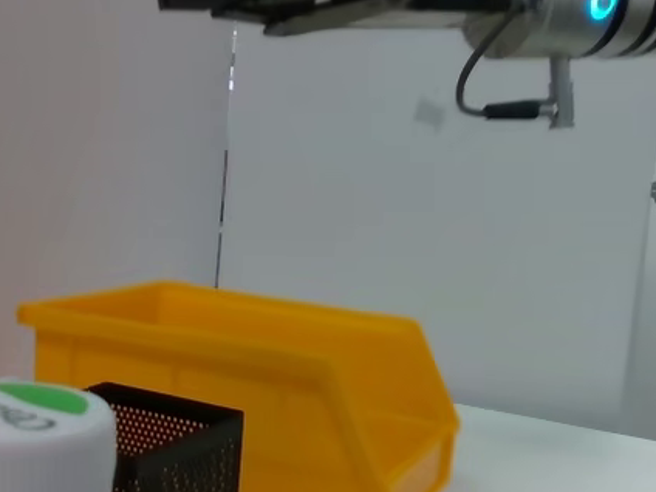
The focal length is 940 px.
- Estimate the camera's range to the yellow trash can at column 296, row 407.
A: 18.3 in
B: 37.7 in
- A: 18.3 in
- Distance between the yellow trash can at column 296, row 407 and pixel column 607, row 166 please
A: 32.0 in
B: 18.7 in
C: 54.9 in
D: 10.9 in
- B: 18.7 in
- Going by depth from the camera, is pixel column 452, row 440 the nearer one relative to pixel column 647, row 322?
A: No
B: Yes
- B: Yes
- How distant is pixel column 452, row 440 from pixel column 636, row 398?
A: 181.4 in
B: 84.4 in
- B: 84.4 in
